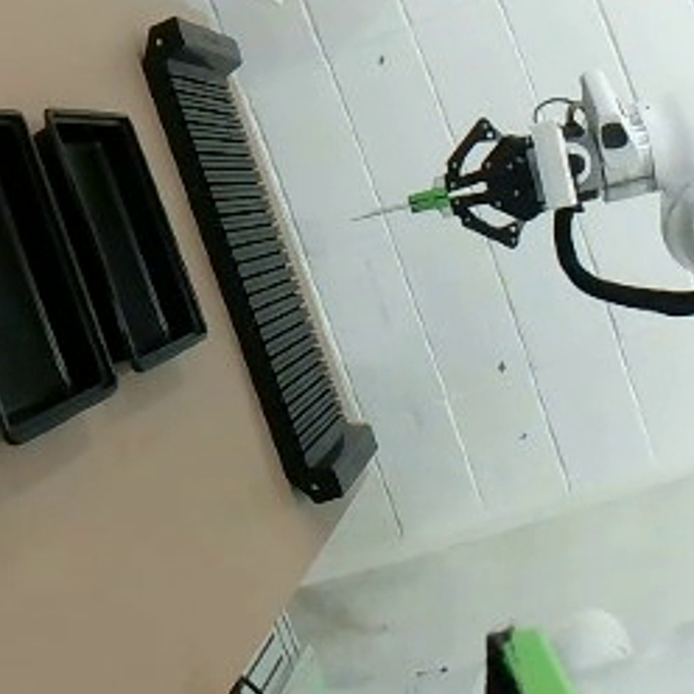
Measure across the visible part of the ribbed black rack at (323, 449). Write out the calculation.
Real size: about 47.1 cm
Edges: (176, 20), (342, 492)
Size in pixels = sqrt((342 - 176)^2 + (492 - 20)^2) = 500 px
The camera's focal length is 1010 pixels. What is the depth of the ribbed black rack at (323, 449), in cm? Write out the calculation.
Distance from the camera = focal length * real size / size in pixels = 1010 * 47.1 / 500 = 95.1 cm
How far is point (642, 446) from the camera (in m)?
2.001
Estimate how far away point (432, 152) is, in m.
2.018
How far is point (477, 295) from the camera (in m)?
2.046
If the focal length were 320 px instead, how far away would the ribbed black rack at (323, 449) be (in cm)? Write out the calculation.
Distance from the camera = focal length * real size / size in pixels = 320 * 47.1 / 500 = 30.1 cm
